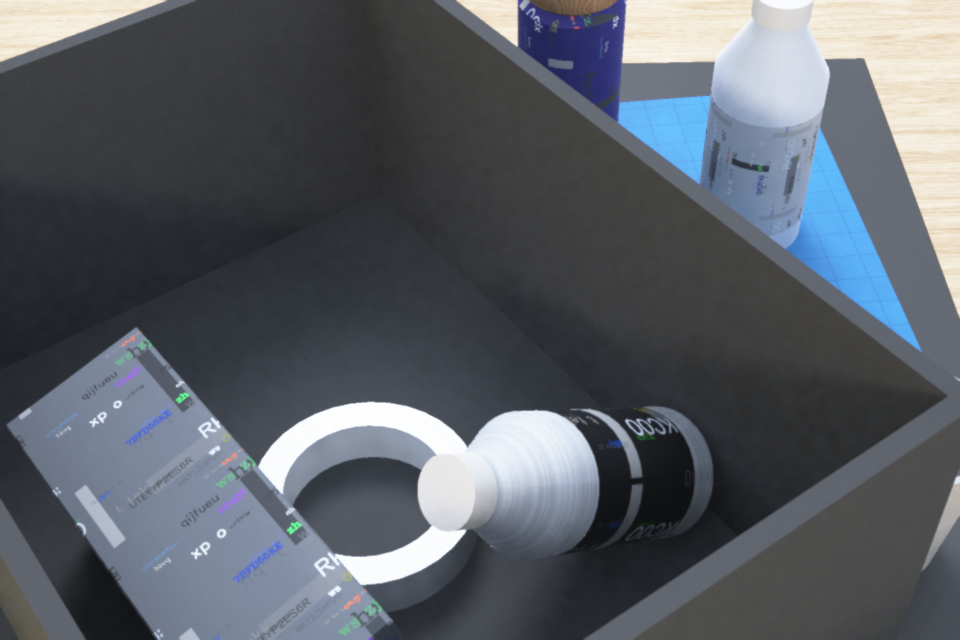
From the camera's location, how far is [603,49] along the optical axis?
0.768 metres

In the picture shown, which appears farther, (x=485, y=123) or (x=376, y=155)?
(x=376, y=155)

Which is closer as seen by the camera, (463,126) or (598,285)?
(598,285)

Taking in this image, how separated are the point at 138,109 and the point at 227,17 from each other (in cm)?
6.3

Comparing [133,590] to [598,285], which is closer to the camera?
[133,590]

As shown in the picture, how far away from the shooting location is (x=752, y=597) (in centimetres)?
45.4

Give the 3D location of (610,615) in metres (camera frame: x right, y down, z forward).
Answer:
(0.058, 0.131, 0.613)

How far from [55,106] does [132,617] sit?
0.785ft

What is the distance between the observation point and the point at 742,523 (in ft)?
2.080

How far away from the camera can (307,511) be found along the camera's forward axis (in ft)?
2.152

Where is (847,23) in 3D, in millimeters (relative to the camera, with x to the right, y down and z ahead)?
(555, -448, 2092)

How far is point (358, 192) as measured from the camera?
0.807m

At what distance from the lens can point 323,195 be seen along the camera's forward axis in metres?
0.792

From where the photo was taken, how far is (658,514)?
592 millimetres

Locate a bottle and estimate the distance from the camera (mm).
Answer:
[766, 118], 712 mm

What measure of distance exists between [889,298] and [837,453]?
0.231m

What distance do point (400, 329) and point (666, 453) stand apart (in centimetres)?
19.7

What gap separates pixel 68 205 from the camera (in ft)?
2.258
